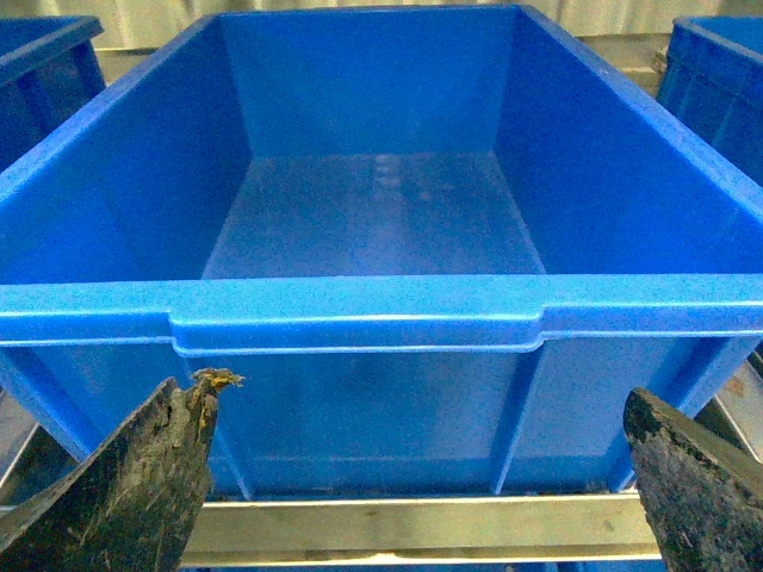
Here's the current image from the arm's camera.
**Under 0.1 m from my fingertips to the empty blue box at column 359, row 312? Answer yes or no.**
yes

